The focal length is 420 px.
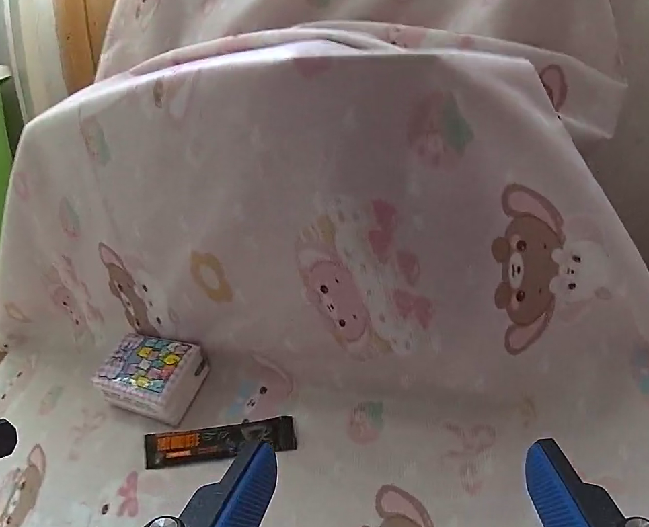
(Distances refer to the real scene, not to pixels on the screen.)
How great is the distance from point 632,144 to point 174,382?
0.384 metres

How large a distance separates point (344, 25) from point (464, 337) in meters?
0.228

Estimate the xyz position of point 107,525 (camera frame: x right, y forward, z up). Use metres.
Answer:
(-0.140, 0.187, -0.145)

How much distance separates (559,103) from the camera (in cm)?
22.8

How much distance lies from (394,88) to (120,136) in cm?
15.3

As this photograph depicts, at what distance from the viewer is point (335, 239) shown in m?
0.190

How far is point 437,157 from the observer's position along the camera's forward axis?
0.538 ft

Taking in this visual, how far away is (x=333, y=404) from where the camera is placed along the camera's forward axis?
242 millimetres

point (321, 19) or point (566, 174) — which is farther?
point (321, 19)

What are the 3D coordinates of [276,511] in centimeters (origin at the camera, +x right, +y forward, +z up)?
(-3.1, 18.9, -12.8)

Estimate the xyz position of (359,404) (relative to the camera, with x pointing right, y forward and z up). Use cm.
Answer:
(2.0, 23.8, -8.4)

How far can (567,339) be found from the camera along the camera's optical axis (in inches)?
7.94

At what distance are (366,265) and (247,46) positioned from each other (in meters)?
0.174

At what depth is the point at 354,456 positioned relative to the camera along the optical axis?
211mm

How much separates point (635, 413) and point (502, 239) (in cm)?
13.8

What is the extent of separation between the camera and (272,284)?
21.7 cm

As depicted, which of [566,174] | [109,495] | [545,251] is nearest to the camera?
[566,174]

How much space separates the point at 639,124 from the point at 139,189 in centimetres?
36.1

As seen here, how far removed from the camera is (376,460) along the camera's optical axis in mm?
207

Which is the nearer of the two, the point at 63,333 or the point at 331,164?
the point at 331,164

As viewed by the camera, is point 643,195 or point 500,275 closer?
point 500,275

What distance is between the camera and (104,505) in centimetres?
19.9

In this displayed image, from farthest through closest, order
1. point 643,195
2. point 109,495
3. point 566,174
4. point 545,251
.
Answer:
point 643,195
point 109,495
point 545,251
point 566,174
